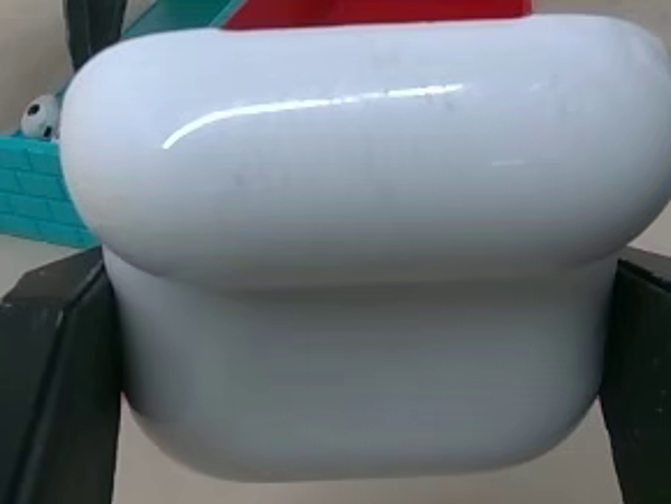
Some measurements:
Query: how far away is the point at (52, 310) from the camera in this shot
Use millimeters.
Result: Approximately 78mm
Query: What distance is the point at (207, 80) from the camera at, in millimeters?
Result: Approximately 71mm
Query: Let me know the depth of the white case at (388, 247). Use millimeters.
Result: Approximately 73mm
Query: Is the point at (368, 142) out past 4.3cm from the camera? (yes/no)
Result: Yes
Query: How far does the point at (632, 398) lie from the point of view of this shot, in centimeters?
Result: Approximately 9.0cm
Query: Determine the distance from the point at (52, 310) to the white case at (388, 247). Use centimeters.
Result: Approximately 3.0cm
